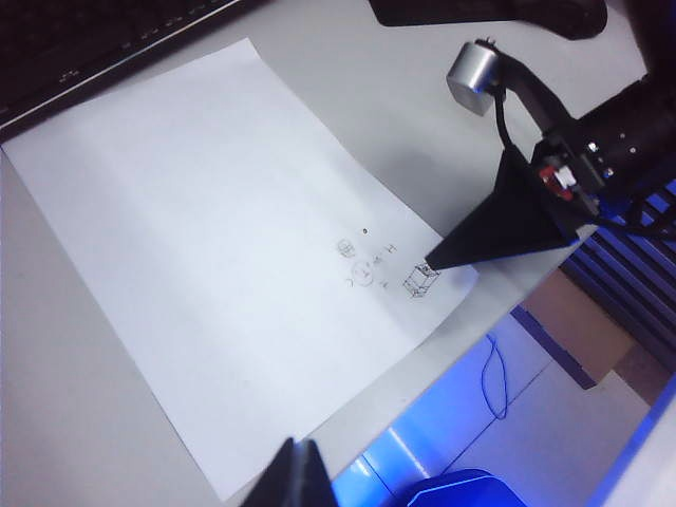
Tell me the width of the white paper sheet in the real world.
approx. 20.4 cm
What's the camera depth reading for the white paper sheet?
approx. 31.5 cm
